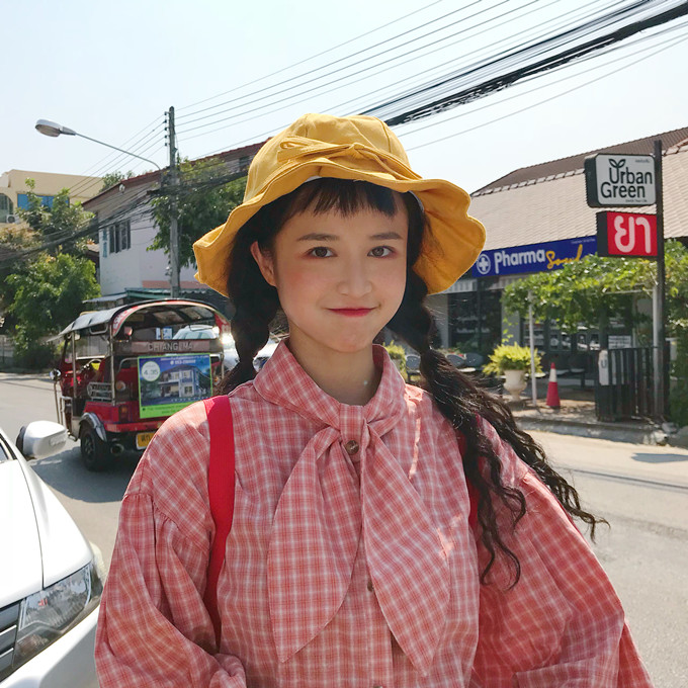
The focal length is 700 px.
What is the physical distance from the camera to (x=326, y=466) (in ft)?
3.97

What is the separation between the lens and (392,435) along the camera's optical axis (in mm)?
1298

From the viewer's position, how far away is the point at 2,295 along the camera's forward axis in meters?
33.5

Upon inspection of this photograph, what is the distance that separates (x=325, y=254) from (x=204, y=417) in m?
0.37

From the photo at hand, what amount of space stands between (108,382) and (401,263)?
721 centimetres

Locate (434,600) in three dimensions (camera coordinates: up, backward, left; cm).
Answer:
(-42, -114, -15)

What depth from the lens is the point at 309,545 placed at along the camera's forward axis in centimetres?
110

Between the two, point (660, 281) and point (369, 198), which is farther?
point (660, 281)

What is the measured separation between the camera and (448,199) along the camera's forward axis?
1412 millimetres

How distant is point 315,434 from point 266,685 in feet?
1.34

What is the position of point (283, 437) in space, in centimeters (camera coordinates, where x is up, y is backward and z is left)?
(-16, -123, 11)

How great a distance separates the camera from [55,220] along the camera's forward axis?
110ft

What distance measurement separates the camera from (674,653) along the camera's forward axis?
10.9 ft

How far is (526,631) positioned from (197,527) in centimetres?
60

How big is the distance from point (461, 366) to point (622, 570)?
9.97 m

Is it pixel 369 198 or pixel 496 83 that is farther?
pixel 496 83

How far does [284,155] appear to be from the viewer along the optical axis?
1.25m

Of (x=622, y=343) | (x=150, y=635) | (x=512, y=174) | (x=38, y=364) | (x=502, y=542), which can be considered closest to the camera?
(x=150, y=635)

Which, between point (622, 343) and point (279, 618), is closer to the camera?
point (279, 618)

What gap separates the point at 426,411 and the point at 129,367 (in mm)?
7111

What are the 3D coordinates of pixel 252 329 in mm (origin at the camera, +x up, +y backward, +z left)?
(32, -1546, 203)

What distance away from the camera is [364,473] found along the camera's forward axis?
1.21 m

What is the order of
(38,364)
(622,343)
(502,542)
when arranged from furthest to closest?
(38,364) > (622,343) > (502,542)
